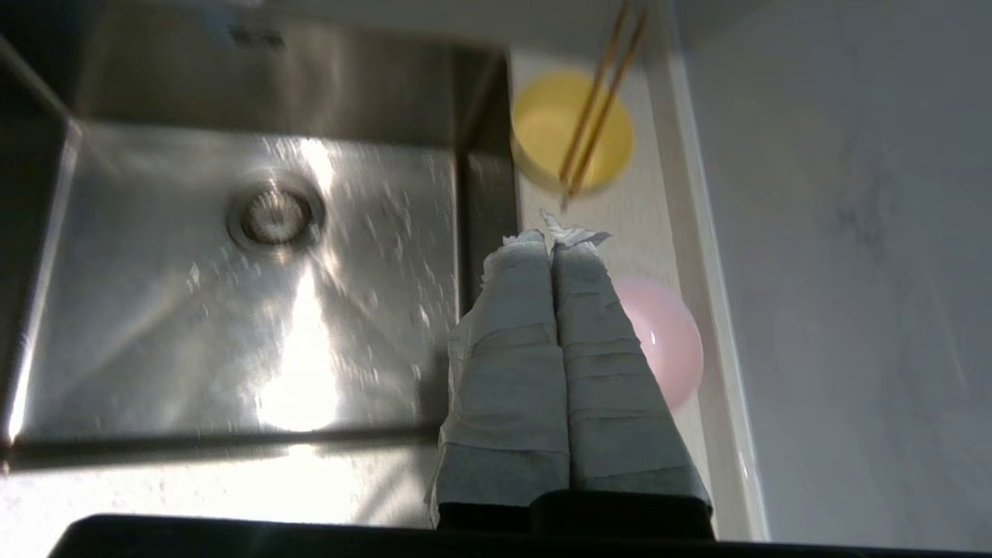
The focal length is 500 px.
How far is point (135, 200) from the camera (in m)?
0.60
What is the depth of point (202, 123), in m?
0.62
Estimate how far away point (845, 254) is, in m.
0.35
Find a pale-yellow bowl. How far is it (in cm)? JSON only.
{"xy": [567, 127], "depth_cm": 50.5}
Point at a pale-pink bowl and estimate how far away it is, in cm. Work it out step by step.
Position in the image: (666, 341)
Endpoints: (642, 279), (694, 392)
Size in pixels = √((694 - 642)² + (392 - 279)²) = 124 px
Real size ≈ 10.4 cm
Depth = focal length × real size / size in pixels = 500 × 10.4 / 124 = 41.9 cm
